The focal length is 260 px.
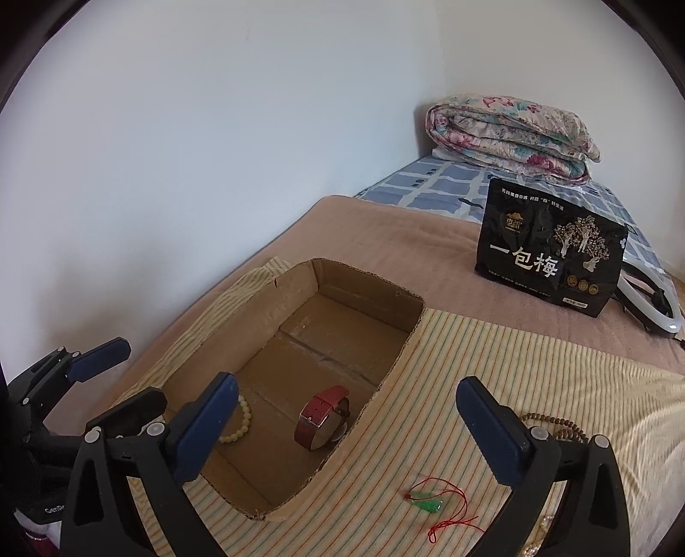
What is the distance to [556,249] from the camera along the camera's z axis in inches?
10.91

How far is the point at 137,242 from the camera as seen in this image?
301 mm

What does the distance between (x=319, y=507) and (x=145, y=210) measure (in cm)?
43.6

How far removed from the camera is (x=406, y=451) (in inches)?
8.10

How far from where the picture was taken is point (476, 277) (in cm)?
37.0

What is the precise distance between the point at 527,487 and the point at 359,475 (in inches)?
7.68

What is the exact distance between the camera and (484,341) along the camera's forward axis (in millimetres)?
281

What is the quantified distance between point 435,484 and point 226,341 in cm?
25.8

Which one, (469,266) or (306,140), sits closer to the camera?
(469,266)

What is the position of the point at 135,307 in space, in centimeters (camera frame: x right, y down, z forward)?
(-33.6, 1.6, 32.6)

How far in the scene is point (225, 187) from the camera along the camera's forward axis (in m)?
0.401

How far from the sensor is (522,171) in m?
0.779

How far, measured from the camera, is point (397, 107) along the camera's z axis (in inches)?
29.19

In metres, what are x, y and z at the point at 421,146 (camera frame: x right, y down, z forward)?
(0.340, -0.671, 0.996)

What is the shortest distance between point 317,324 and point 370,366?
0.298ft

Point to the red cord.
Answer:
[464, 492]

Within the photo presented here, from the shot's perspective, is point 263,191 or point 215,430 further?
point 263,191
